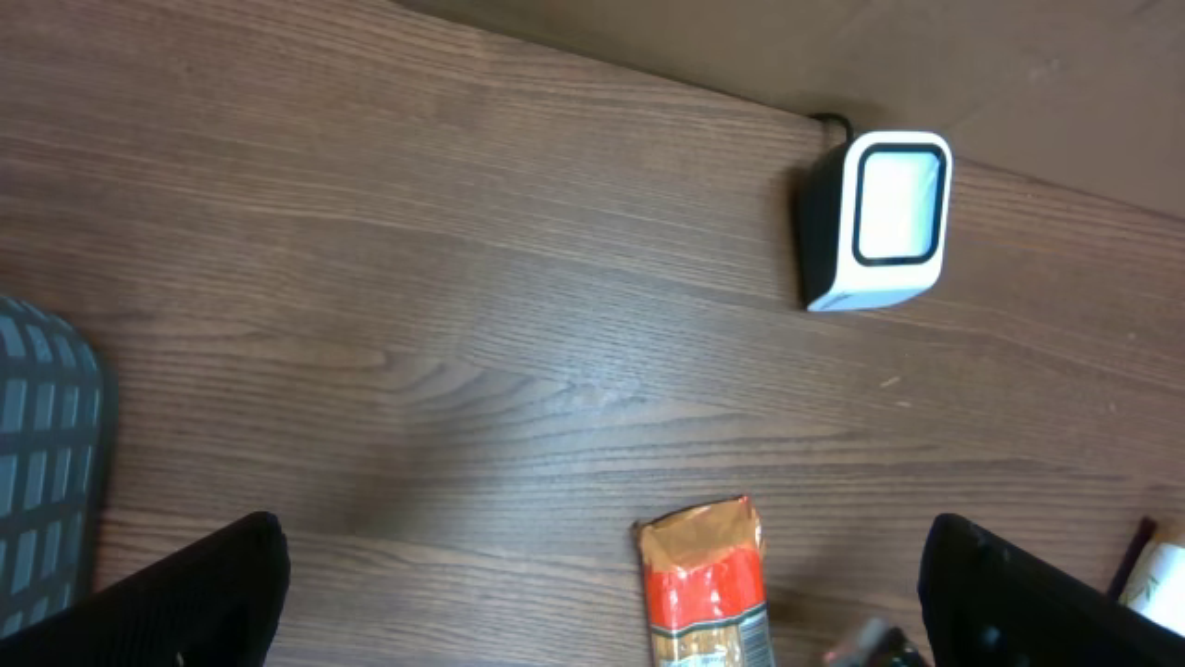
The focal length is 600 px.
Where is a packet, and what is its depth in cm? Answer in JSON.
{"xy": [700, 545], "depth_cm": 41.9}
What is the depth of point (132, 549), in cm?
37.0
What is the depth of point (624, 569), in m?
0.431
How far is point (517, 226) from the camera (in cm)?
44.7
